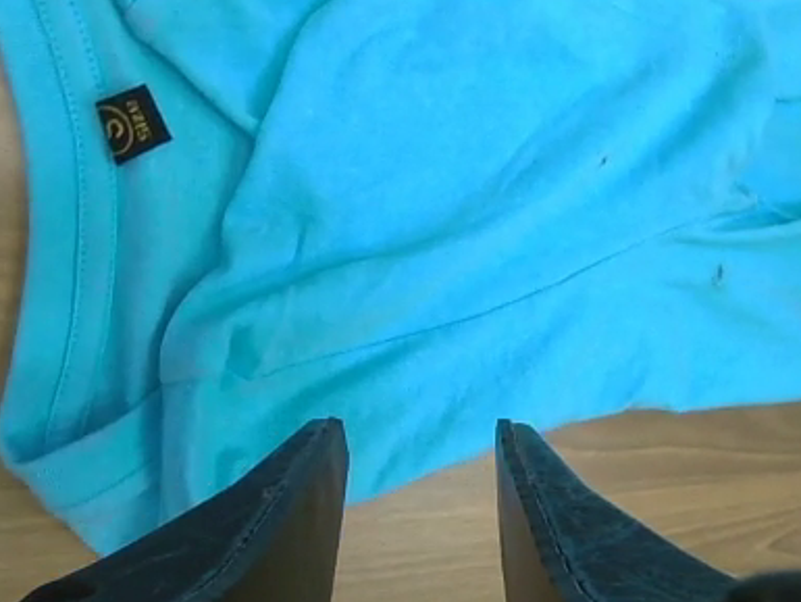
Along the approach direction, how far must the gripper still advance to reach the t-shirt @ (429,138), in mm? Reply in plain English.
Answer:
Moving straight along its axis, the tool tip reaches the level of the t-shirt @ (429,138) after 130 mm.
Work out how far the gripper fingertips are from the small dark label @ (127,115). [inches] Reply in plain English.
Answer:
Distance from the claw tips to the small dark label @ (127,115) is estimated at 5.2 in.
